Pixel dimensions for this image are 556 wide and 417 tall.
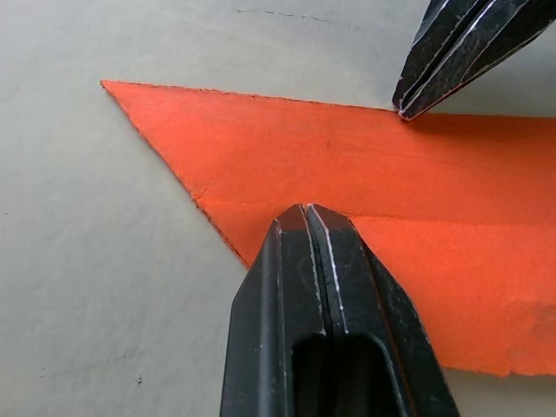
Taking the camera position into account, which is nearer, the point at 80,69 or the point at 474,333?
the point at 474,333

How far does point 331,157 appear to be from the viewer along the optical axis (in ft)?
0.358

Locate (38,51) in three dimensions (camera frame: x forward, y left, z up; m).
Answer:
(0.125, 0.077, 0.051)

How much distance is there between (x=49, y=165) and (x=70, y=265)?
3.0 cm

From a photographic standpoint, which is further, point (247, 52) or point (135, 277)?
point (247, 52)

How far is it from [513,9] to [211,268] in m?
0.094

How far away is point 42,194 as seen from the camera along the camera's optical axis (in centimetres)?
10.1

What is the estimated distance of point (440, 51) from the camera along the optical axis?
10.2 centimetres

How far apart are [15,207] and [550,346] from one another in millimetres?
130

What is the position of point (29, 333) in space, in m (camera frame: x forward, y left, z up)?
(0.087, 0.054, -0.027)

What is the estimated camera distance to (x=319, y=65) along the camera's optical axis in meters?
0.124

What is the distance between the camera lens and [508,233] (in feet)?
0.330

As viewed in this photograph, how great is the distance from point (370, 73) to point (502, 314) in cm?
7.7

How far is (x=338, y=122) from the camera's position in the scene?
0.114 metres

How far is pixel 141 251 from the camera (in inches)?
3.76

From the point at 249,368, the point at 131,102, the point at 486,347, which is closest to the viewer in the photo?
the point at 249,368

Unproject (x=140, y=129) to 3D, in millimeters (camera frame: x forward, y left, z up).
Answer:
(109, 38, 22)

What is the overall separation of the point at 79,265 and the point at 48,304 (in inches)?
0.41

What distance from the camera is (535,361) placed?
0.087 meters

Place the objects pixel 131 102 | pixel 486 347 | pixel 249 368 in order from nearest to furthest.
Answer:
pixel 249 368
pixel 486 347
pixel 131 102

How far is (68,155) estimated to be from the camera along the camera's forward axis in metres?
0.107

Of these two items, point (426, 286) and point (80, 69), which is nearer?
point (426, 286)

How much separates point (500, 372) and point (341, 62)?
9.5cm
